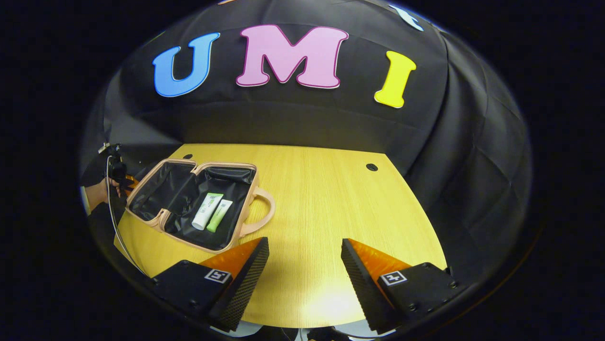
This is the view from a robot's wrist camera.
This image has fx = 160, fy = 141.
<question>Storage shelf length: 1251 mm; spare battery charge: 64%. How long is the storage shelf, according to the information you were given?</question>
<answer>The storage shelf is 1251 mm long.</answer>
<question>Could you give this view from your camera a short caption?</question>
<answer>A gripper faces a wooden table with a small case on it, in front of a black curtain with colourful letters.</answer>
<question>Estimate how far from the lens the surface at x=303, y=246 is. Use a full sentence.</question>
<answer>The distance between the lens and the surface at x=303, y=246 is 32.6 cm.</answer>
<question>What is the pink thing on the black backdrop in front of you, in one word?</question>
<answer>Letter</answer>
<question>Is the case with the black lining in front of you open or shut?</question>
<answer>The case is open.</answer>
